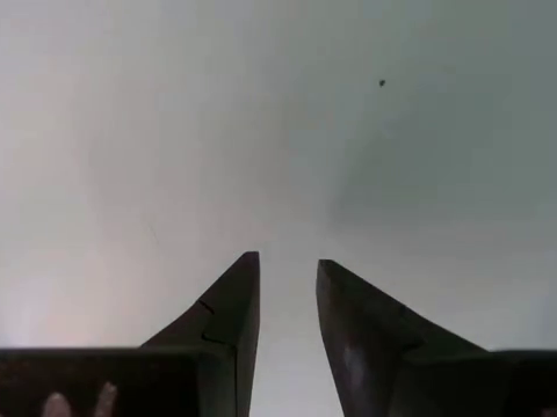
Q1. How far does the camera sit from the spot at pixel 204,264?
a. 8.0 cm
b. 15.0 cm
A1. b

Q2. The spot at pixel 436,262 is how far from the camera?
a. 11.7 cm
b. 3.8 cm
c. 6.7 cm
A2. a

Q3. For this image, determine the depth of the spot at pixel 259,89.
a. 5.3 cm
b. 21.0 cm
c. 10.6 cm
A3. c

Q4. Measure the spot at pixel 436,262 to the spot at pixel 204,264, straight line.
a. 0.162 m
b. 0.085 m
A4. b

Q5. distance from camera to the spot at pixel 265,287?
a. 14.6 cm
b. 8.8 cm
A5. a

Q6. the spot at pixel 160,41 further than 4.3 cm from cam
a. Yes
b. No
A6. a

